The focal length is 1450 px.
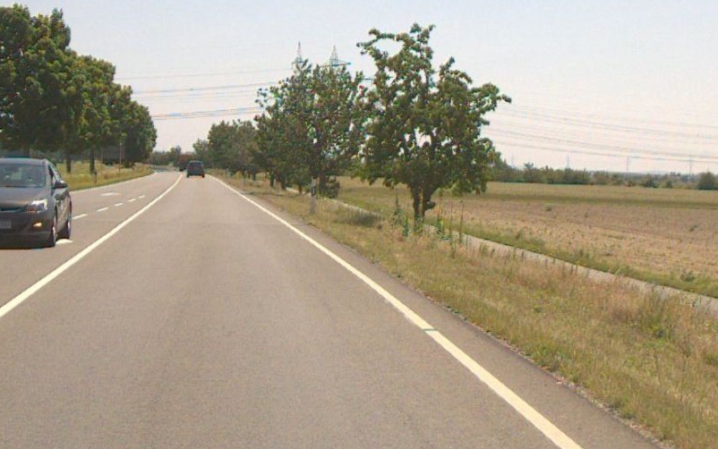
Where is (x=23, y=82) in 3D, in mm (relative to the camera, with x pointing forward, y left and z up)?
(75948, 17894, 7186)

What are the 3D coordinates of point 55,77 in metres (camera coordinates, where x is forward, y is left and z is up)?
(76.21, 16.20, 7.48)

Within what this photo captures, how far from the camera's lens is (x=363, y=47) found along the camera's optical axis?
4064 centimetres

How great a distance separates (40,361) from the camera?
1087cm

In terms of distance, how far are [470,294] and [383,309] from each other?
180 cm

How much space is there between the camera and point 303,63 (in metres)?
75.3

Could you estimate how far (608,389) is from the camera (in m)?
9.99

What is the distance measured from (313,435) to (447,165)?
106 ft

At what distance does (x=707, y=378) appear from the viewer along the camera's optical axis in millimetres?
11187

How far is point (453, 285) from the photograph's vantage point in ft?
61.1

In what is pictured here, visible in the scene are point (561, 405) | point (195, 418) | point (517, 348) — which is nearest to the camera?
point (195, 418)

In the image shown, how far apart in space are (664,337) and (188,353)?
5.15 m

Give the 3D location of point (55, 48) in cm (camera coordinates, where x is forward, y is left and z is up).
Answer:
(7749, 1645, 909)

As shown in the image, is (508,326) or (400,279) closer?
(508,326)

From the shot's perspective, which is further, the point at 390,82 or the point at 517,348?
the point at 390,82

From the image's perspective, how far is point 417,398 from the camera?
31.6ft

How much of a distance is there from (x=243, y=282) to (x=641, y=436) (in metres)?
10.6

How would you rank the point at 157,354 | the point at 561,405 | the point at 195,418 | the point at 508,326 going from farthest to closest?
the point at 508,326, the point at 157,354, the point at 561,405, the point at 195,418

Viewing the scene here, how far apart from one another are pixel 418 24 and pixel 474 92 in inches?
108

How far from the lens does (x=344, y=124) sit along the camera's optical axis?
231 feet

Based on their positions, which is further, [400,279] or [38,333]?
[400,279]

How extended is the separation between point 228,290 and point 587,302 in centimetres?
435

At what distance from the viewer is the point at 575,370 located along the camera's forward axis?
10831 mm
